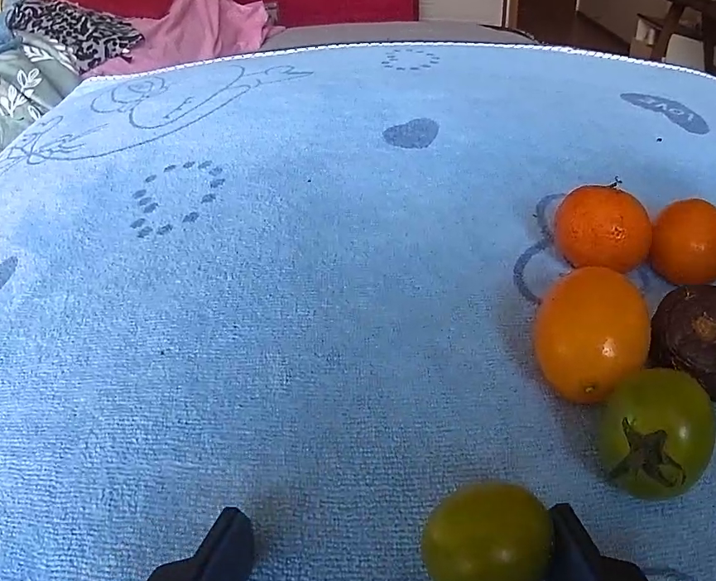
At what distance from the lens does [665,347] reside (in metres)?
0.136

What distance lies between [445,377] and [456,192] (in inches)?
4.21

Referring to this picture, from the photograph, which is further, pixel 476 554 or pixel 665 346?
pixel 665 346

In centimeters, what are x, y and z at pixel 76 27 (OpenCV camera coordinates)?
(-66.6, -65.4, 96.4)

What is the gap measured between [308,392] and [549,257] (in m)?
0.109

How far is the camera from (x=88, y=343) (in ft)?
0.556

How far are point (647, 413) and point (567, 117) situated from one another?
248 millimetres

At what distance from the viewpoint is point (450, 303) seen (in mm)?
175

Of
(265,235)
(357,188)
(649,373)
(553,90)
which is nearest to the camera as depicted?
(649,373)

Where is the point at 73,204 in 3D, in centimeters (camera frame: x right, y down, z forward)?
(-15.6, -5.3, 24.8)

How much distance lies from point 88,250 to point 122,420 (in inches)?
4.22

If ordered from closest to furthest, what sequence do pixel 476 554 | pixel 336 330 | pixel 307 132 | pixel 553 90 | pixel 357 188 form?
pixel 476 554 → pixel 336 330 → pixel 357 188 → pixel 307 132 → pixel 553 90

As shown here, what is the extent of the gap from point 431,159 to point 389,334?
0.401ft

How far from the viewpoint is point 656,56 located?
2175mm

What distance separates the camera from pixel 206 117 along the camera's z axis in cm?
30.9

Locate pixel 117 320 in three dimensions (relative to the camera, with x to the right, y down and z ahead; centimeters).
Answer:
(-9.0, 0.8, 17.7)

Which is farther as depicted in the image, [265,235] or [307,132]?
[307,132]

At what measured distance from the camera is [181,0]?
141.9 cm

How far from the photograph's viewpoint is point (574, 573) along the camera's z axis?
8.2cm

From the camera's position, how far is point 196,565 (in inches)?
3.31

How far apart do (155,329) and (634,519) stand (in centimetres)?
16.5

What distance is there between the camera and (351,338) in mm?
164
